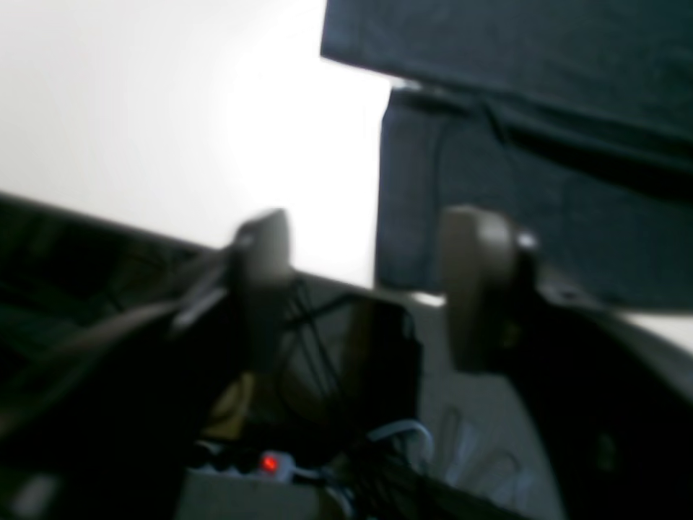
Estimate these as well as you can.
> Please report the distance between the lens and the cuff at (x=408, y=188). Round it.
The distance between the lens and the cuff at (x=408, y=188) is 0.18 metres.
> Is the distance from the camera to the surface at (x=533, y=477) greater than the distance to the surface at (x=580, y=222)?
yep
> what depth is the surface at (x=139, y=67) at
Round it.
The distance from the camera to the surface at (x=139, y=67) is 0.18 metres.
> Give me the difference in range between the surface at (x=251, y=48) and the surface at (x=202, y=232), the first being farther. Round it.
The front-to-back separation from the surface at (x=202, y=232) back to the surface at (x=251, y=48) is 0.04 metres.
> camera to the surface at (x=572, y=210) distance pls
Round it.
The scene depth at the surface at (x=572, y=210) is 0.19 metres.
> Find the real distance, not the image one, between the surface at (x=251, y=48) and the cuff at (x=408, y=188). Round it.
In the real scene, the surface at (x=251, y=48) and the cuff at (x=408, y=188) are separated by 0.10 metres, point to point.
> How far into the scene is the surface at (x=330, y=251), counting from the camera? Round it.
From the viewpoint of this photo, the surface at (x=330, y=251) is 0.16 metres away.
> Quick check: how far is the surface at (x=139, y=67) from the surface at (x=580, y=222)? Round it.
Measured in 3D, the distance from the surface at (x=139, y=67) to the surface at (x=580, y=222) is 0.22 metres.
